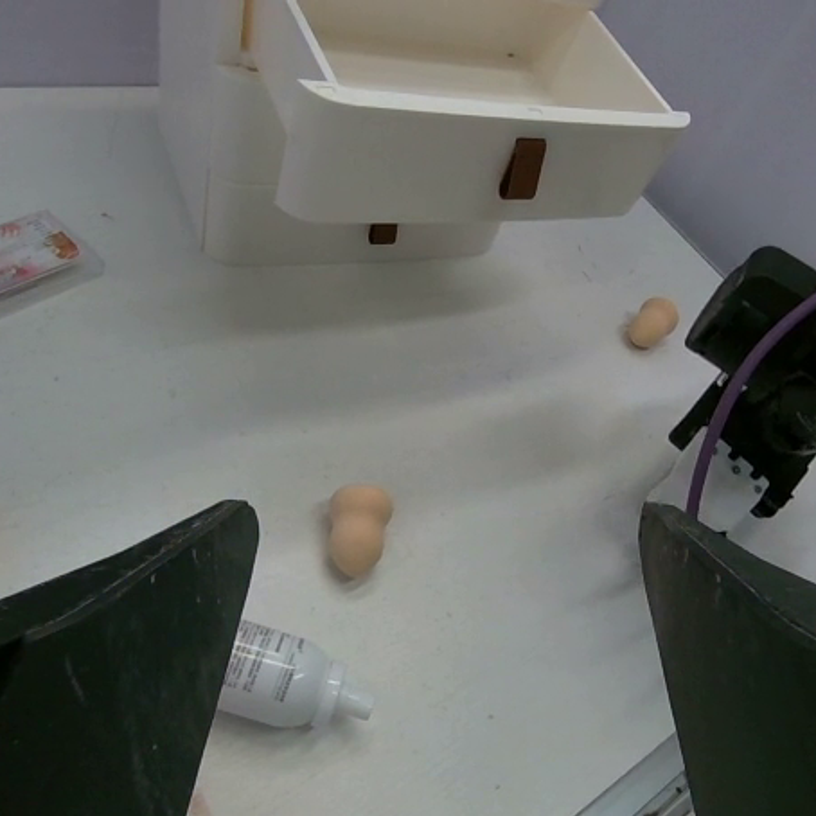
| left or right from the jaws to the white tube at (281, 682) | left |
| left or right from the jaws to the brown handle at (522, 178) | right |
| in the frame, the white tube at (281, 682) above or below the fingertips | below |
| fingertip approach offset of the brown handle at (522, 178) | 30.0 cm |
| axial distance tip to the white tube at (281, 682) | 4.3 cm |
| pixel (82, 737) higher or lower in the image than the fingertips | lower |
